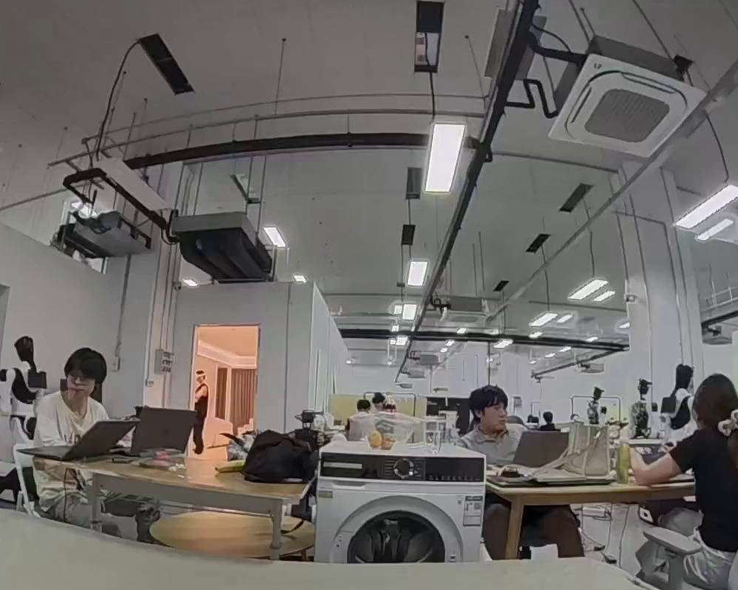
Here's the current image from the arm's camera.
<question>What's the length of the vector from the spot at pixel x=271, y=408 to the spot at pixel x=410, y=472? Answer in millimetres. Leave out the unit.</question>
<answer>5218</answer>
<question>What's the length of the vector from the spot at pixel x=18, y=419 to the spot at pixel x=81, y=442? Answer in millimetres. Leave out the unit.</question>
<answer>2761</answer>
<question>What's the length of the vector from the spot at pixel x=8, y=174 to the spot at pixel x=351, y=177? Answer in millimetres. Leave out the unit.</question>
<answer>6387</answer>
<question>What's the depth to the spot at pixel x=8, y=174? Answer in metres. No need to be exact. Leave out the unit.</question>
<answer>5.76</answer>
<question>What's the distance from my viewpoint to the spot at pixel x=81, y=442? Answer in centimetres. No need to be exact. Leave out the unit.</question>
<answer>111</answer>
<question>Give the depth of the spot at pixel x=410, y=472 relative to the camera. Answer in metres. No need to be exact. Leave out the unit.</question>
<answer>1.32</answer>
